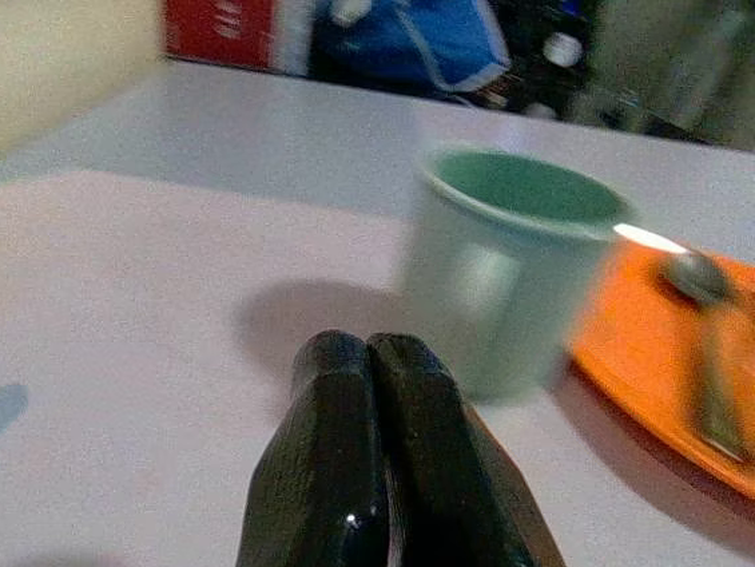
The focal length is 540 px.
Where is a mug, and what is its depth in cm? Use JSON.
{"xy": [512, 240], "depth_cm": 17.6}
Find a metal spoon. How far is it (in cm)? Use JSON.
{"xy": [694, 274], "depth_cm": 31.4}
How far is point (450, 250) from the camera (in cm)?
18.9
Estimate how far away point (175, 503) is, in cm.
16.8
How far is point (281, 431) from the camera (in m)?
0.07
